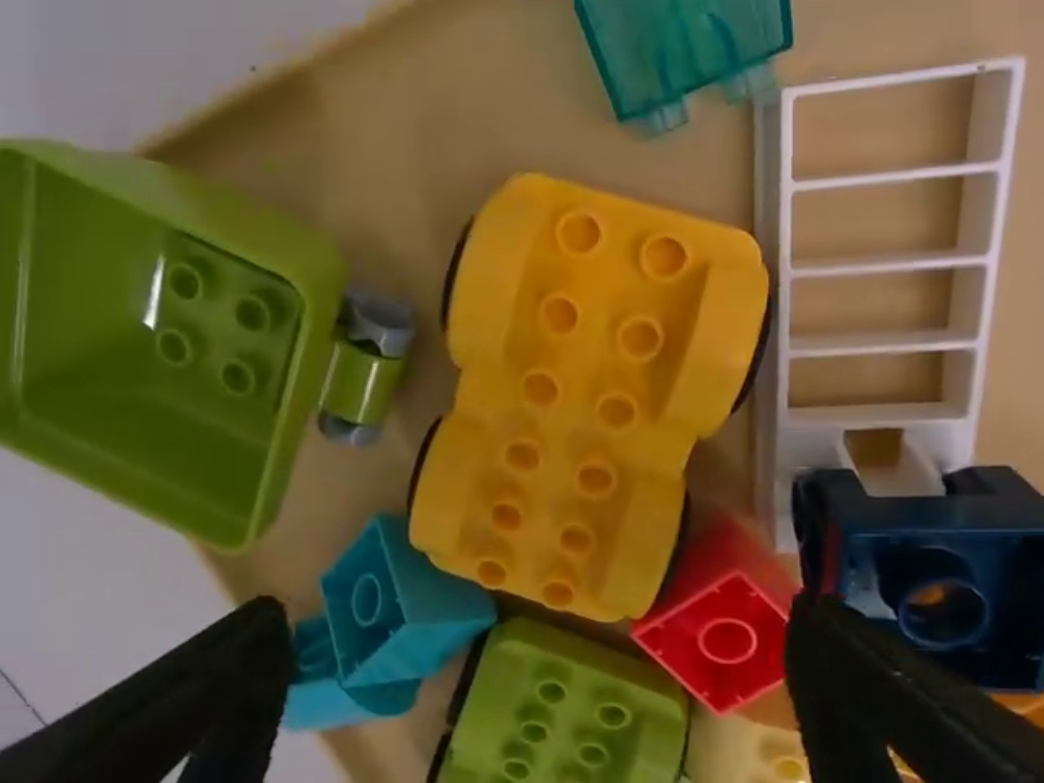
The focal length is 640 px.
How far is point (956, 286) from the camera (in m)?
0.128
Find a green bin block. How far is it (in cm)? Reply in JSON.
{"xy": [163, 343], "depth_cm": 13.7}
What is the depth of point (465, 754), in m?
0.174
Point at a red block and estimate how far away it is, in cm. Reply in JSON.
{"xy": [718, 615], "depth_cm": 14.1}
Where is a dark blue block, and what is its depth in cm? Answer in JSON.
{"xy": [937, 571], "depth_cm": 10.1}
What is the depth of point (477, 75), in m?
0.134
